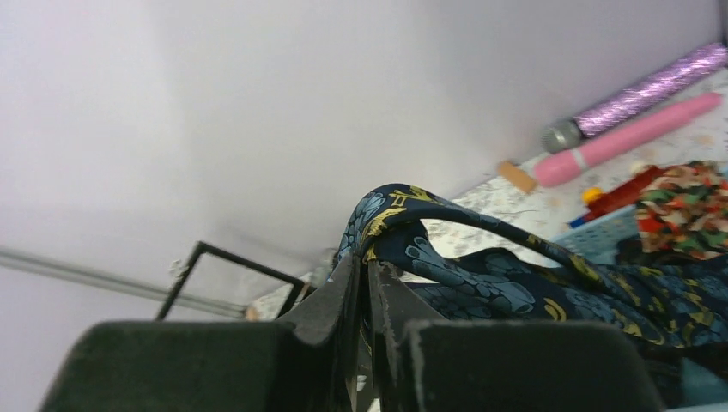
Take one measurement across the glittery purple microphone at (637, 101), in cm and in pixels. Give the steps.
Physical size: about 4.2 cm
Edges: (629, 86), (643, 111)
Apparent size = sqrt((643 - 629)^2 + (111 - 86)^2) = 29 px
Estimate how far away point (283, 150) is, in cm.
60.0
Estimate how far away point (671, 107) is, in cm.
49.2
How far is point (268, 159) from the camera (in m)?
0.615
